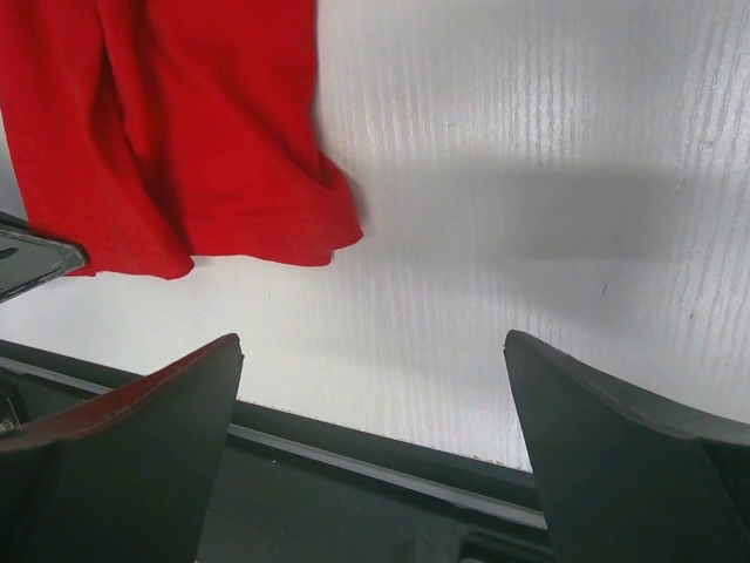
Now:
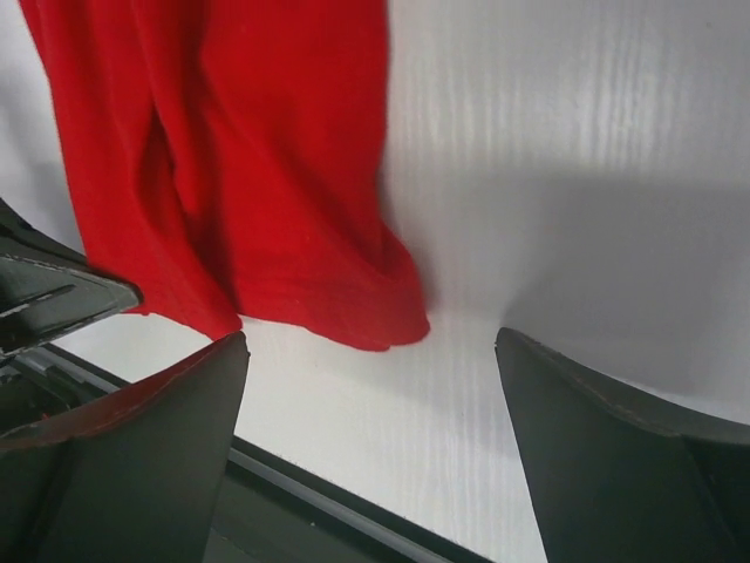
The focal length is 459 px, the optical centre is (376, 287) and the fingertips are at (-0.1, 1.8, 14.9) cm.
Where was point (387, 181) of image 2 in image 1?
[321, 117]
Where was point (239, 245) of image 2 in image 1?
[189, 187]
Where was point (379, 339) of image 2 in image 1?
[321, 249]
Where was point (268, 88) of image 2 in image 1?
[214, 33]
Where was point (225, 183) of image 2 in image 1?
[174, 128]
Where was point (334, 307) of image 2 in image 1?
[281, 229]
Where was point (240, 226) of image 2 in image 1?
[190, 169]
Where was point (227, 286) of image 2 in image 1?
[179, 228]
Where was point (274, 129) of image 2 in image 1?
[220, 70]
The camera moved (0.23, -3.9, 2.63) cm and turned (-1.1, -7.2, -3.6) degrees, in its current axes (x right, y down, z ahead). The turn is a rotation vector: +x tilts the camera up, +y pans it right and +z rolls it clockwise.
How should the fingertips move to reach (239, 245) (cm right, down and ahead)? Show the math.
Same point in image 1: (189, 187)
Lens distortion: small
With the camera's turn undone = (189, 187) rotated by (1.1, 7.2, 3.6) degrees = (259, 173)
Disparity in y = 173 - 245 = -72 px
Pixels from centre = 173 - 287 = -114 px
Depth = (focal length × move down - pixels from centre × move ahead) / disparity = (459 × (-3.9) - (-114) × 2.63) / (-72) = (-1790.1 - (-299.82)) / (-72) = -1490.28 / (-72) = 20.7 cm
Right of the camera = (x - centre x) × depth / focal length = (239 - 376) × 20.7 / 459 = -6.2 cm
Down from the camera = (y - centre y) × depth / focal length = (245 - 287) × 20.7 / 459 = -1.9 cm
Offset = (right, down, depth) - fingertips = (-6.2, -1.9, 20.7) - (-0.1, 1.8, 14.9) = (-6.1, -3.7, 5.8) cm
Is that point where the fingertips would close? no
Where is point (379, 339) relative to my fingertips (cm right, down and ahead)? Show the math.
Same point in image 1: (321, 249)
Lens distortion: small
With the camera's turn undone = (321, 249) rotated by (1.1, 7.2, 3.6) degrees = (382, 239)
Disparity in y = 239 - 339 = -100 px
Pixels from centre = 239 - 287 = -48 px
Depth = (focal length × move down - pixels from centre × move ahead) / disparity = (459 × (-3.9) - (-48) × 2.63) / (-100) = (-1790.1 - (-126.24)) / (-100) = -1663.86 / (-100) = 16.6 cm
Right of the camera = (x - centre x) × depth / focal length = (379 - 376) × 16.6 / 459 = 0.1 cm
Down from the camera = (y - centre y) × depth / focal length = (339 - 287) × 16.6 / 459 = 1.9 cm
Offset = (right, down, depth) - fingertips = (0.1, 1.9, 16.6) - (-0.1, 1.8, 14.9) = (0.2, 0.1, 1.7) cm
Is that point where the fingertips would close? maybe
